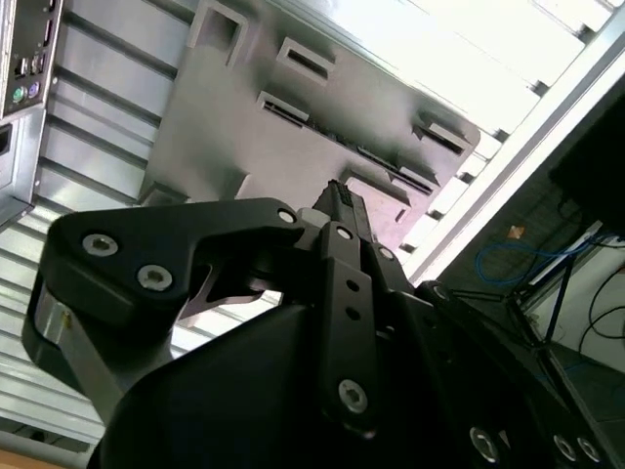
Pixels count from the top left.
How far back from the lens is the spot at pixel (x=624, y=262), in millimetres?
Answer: 1157
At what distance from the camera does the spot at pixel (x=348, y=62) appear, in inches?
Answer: 10.3
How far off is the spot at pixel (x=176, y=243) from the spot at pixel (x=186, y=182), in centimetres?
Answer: 24.6
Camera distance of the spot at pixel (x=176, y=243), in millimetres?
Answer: 85
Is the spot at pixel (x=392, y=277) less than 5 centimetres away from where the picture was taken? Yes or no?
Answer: No.
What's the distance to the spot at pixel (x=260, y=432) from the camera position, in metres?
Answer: 0.060
